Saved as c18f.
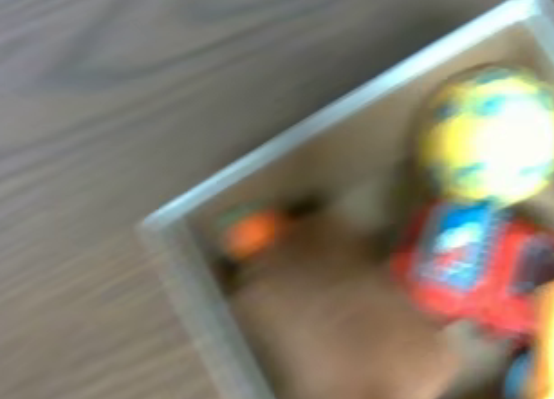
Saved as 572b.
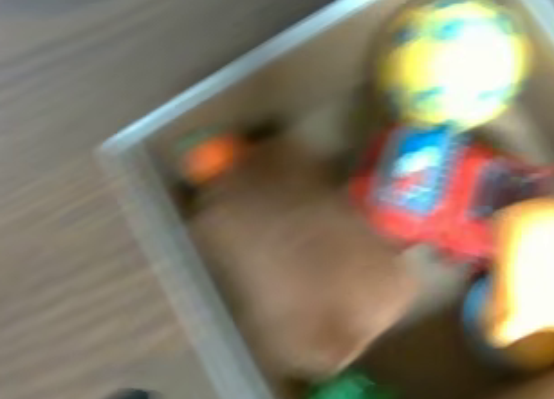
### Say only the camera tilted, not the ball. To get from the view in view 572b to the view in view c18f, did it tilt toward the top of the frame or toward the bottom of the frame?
Toward the top of the frame.

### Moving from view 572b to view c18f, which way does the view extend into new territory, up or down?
Up.

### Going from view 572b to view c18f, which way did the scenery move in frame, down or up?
Down.

